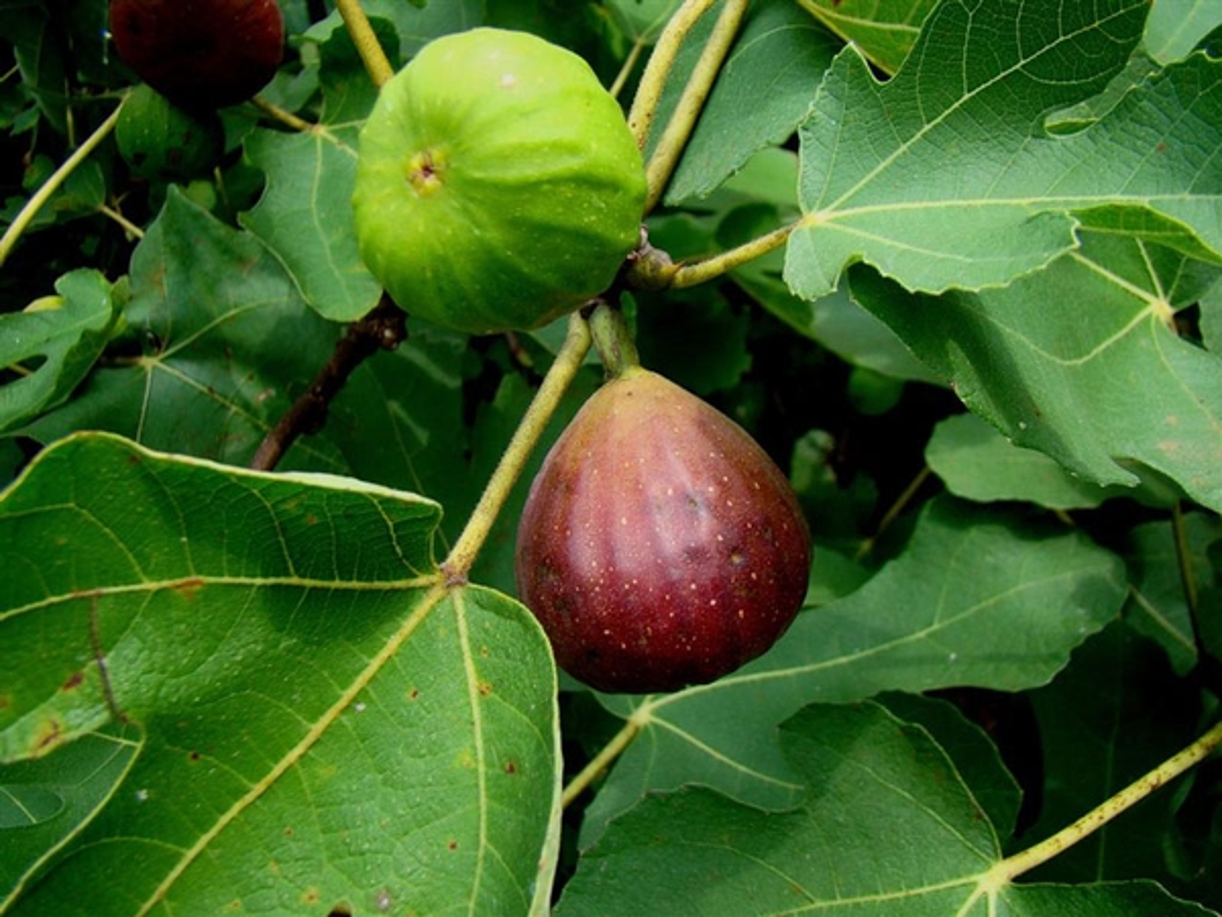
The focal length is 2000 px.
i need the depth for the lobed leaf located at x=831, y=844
~32.8 cm

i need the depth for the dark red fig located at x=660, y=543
~29.4 cm

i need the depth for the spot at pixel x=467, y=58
~28.7 cm

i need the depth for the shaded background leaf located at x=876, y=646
~38.0 cm

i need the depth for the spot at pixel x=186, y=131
~37.3 cm

